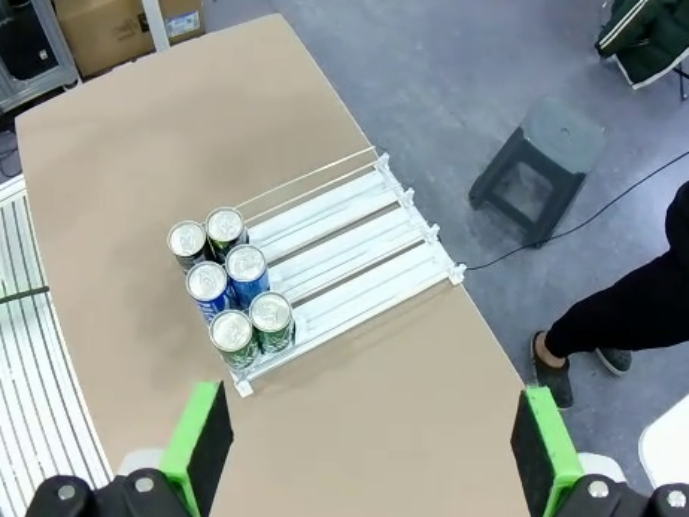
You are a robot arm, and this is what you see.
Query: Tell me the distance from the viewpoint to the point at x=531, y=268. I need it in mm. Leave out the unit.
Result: 1840
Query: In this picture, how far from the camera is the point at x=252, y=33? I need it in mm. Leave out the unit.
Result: 1020
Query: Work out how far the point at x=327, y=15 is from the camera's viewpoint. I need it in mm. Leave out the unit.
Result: 2246
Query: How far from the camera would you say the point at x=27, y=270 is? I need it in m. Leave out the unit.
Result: 0.930
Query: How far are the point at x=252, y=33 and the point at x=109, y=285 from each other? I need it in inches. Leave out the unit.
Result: 22.8
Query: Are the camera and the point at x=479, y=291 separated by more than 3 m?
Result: No.
